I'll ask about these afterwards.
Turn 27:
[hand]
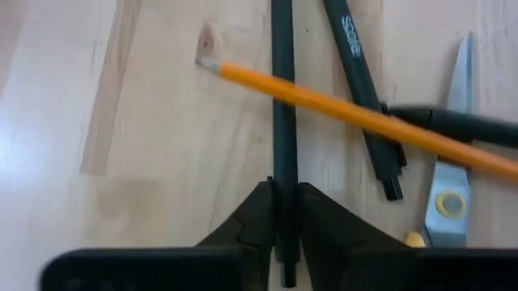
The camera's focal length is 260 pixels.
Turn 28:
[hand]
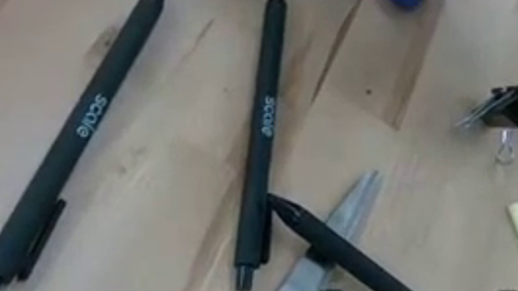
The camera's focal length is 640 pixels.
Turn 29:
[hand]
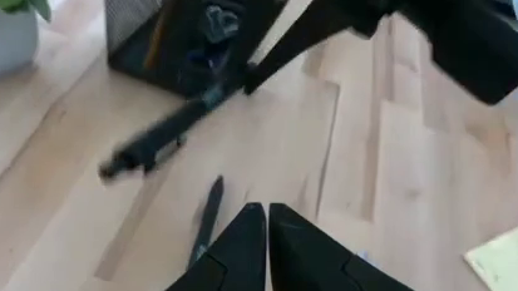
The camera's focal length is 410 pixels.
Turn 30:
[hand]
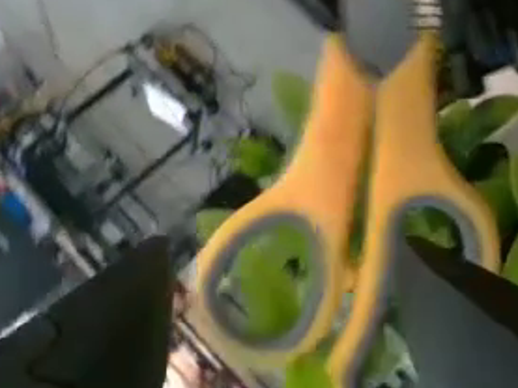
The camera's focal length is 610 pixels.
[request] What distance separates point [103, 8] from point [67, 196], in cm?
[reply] 106.0 cm.
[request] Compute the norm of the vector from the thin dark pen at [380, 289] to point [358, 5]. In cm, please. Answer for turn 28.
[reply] 15.0 cm.
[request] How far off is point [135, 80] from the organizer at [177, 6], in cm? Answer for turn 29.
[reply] 7.6 cm.
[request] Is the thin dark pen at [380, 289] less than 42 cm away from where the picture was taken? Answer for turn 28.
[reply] Yep.
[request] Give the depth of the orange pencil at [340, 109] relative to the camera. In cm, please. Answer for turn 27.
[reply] 9.3 cm.
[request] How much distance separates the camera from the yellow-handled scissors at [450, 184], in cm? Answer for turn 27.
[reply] 10.2 cm.
